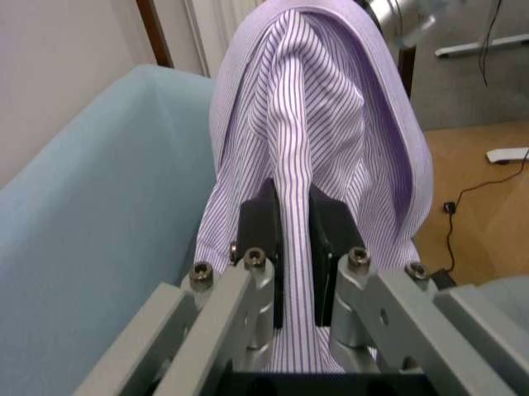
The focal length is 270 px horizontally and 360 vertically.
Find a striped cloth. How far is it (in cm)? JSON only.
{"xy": [289, 129], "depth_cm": 13.4}
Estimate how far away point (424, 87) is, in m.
1.716
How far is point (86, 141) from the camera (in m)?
0.570
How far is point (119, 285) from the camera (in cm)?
59.5
